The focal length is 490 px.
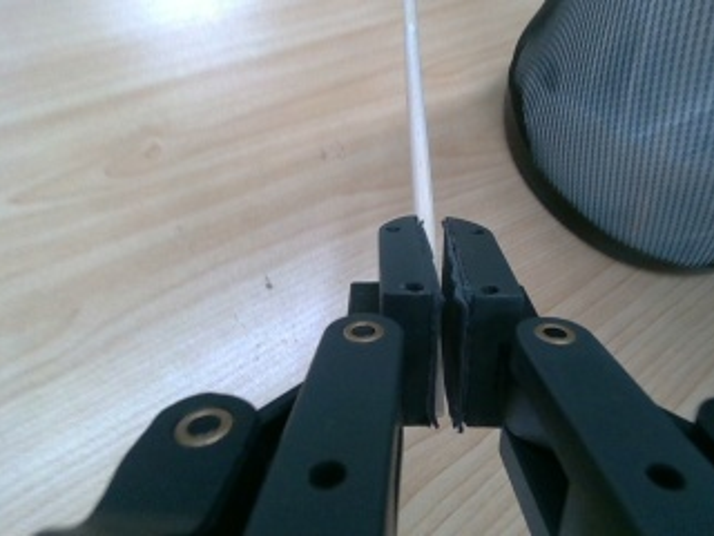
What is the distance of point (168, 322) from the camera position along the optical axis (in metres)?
0.214

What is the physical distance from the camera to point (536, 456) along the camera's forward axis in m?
0.073

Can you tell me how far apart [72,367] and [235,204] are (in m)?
0.097

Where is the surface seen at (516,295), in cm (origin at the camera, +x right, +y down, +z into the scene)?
(2.7, 0.5, 7.9)

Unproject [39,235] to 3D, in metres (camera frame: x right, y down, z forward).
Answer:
(-0.137, -0.014, 0.222)

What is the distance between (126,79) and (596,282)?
10.70 inches

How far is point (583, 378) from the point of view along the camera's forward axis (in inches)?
2.48

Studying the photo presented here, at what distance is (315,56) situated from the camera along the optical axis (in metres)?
0.289

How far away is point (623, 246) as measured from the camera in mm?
250

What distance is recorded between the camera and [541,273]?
0.818ft

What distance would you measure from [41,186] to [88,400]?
102 millimetres

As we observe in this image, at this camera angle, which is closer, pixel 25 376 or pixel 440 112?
pixel 25 376

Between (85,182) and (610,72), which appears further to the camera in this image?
(85,182)

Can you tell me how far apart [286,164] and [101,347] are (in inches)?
4.72

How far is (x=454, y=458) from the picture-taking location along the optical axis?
0.676ft

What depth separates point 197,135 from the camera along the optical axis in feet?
0.836

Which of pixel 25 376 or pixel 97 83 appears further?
pixel 97 83

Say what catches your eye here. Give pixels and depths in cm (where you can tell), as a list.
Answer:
- bin [695, 123]: 19.0 cm
- stick [418, 135]
